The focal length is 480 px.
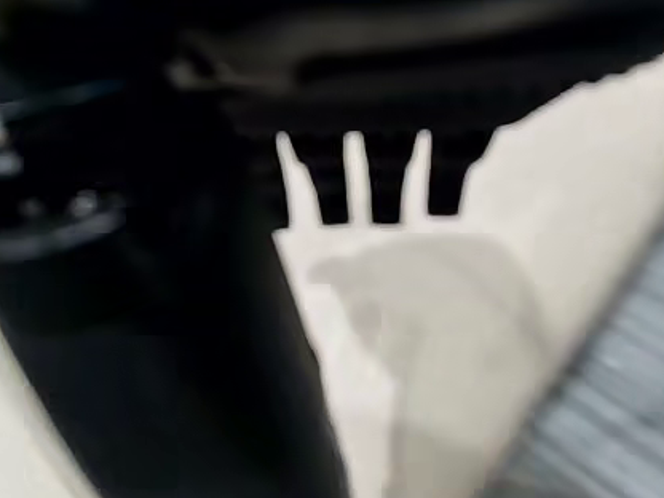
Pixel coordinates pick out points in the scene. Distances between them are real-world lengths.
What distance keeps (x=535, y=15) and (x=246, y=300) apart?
0.05 m

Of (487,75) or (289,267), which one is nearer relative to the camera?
(487,75)

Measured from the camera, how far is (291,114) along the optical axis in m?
0.06

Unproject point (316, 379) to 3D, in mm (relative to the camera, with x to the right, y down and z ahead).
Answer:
(-2, 22, 84)

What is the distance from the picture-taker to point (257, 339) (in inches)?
2.75

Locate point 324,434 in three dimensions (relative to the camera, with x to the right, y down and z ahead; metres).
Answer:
(-0.001, 0.033, 0.087)

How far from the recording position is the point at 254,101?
0.198 feet

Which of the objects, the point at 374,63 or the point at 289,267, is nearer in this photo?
the point at 374,63

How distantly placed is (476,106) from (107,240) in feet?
0.16

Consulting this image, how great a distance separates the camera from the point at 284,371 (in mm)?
75

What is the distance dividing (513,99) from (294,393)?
0.06 meters

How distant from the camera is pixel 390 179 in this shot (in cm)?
13.1

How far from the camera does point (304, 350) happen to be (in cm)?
8.0

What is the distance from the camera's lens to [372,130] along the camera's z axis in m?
0.07

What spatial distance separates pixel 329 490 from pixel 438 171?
0.08 meters

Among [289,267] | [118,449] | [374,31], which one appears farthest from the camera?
[289,267]

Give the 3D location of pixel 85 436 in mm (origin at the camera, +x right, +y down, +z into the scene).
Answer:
(-32, 25, 69)

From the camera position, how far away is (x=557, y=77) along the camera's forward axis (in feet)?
0.19

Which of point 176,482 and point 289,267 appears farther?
point 289,267

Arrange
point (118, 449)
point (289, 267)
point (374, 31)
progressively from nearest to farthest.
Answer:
point (374, 31) → point (118, 449) → point (289, 267)

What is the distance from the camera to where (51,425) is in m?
0.07

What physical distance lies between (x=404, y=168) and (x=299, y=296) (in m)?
0.10
